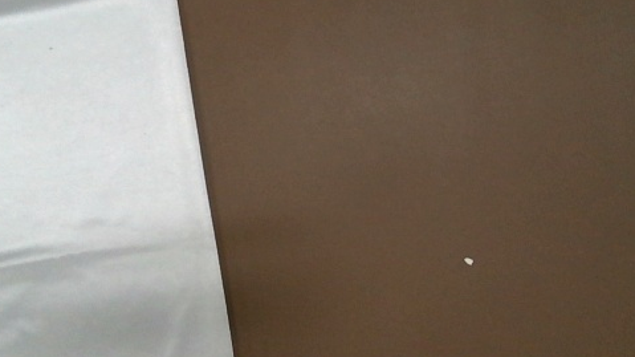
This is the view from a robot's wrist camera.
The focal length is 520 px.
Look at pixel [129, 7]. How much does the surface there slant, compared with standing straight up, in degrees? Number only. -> 90
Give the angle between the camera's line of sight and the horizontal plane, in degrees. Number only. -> 87
